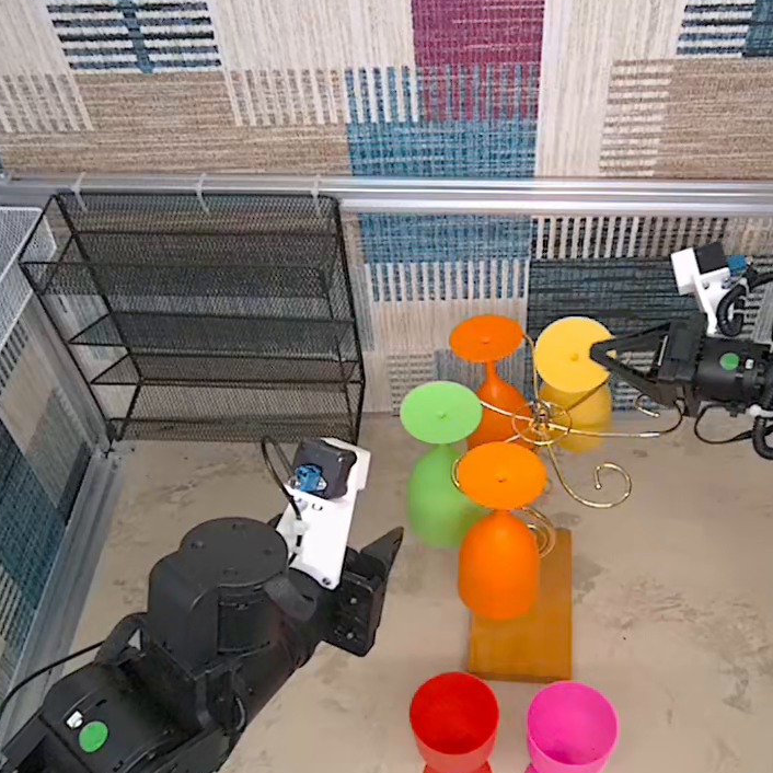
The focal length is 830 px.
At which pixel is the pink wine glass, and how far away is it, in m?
(574, 728), 0.813 m
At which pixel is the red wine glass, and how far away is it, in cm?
(451, 712), 77.7 cm
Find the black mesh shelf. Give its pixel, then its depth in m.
(192, 300), 1.108 m
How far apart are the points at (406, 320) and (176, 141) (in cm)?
35.7
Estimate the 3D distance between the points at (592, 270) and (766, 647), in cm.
52.5
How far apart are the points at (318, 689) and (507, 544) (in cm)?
34.0
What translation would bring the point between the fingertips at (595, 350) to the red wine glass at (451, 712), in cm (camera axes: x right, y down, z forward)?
-13.4, 33.7, 0.4
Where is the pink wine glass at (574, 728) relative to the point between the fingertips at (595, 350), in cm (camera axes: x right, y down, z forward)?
-1.4, 36.2, 3.9
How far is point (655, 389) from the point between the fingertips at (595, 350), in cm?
7.7
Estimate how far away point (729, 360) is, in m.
0.705
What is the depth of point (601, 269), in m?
1.091
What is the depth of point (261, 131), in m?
0.927
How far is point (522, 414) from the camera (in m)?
0.789
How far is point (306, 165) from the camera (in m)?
0.964
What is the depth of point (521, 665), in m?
0.969
